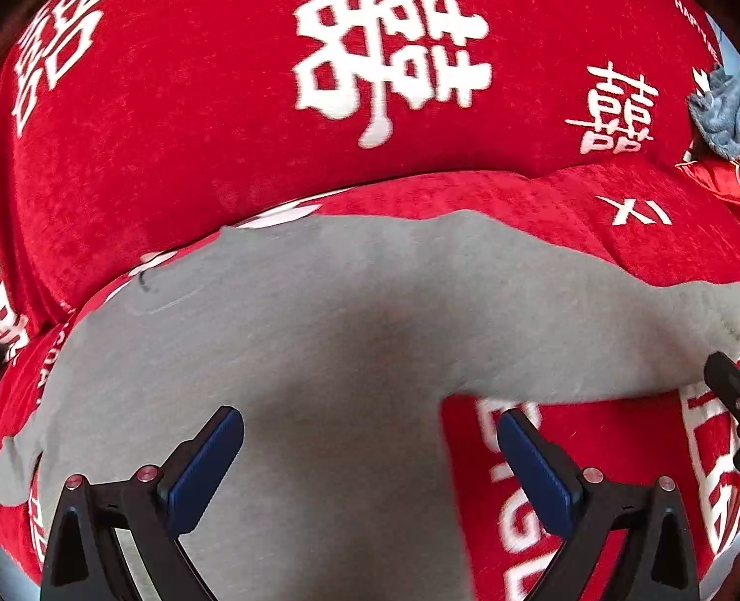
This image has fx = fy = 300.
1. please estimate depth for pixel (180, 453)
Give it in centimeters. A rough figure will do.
7 centimeters
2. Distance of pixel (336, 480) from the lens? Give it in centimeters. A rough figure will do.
13 centimeters
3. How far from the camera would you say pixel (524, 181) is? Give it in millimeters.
310 millimeters
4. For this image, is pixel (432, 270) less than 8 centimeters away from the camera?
no
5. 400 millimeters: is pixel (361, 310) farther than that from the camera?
no
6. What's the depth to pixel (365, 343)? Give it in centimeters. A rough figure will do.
18 centimeters
